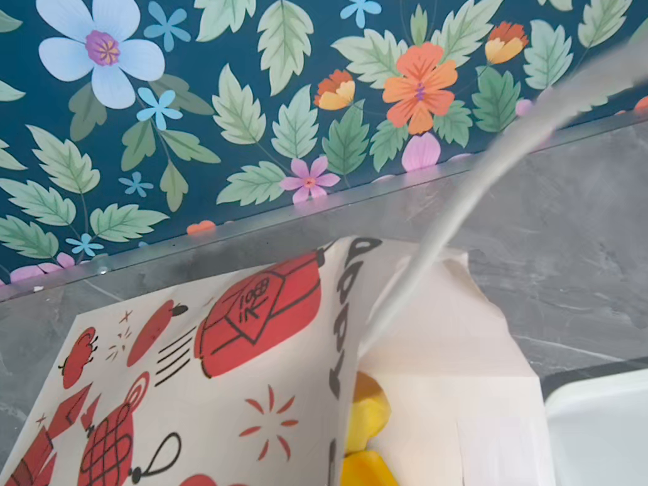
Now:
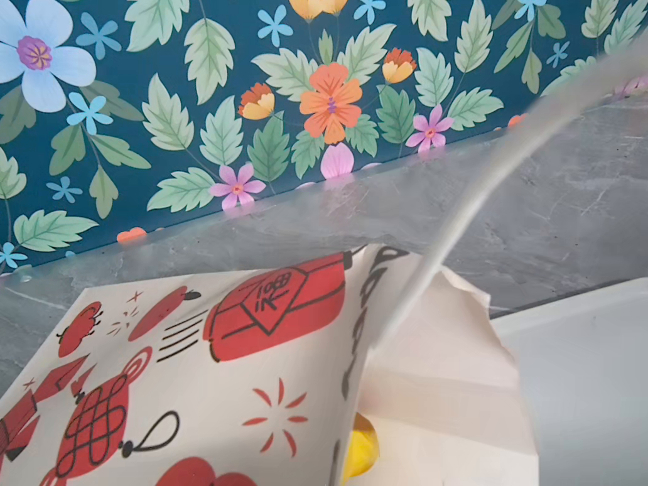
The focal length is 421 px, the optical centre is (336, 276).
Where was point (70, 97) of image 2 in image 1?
[139, 92]
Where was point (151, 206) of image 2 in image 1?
[220, 200]
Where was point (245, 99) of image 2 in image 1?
[322, 88]
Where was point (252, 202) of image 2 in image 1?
[325, 196]
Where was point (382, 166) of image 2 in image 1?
[473, 158]
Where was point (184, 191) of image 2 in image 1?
[254, 185]
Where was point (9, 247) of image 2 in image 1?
[87, 238]
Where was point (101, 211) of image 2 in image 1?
[172, 204]
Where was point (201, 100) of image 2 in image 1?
[275, 91]
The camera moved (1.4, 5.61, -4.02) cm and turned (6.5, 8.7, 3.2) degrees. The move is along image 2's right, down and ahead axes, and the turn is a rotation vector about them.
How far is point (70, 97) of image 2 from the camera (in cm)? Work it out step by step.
Same point in image 1: (139, 92)
Lens distortion: small, but non-square pixels can throw off triangulation
Estimated depth ≈ 37.7 cm
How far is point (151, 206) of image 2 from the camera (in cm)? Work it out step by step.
Same point in image 1: (220, 200)
Lens distortion: small
Corrected for the turn = (220, 200) rotated by (-6.5, -8.7, -3.2) degrees = (147, 254)
Disparity in y = 254 − 206 = 48 px
Pixels from centre = 254 − 276 = -22 px
Depth = (focal length × move down − pixels from centre × move ahead) / disparity = (421 × 5.61 − (-22) × (-4.02)) / 48 = (2361.81 − 88.44) / 48 = 2273.37 / 48 = 47.4 cm
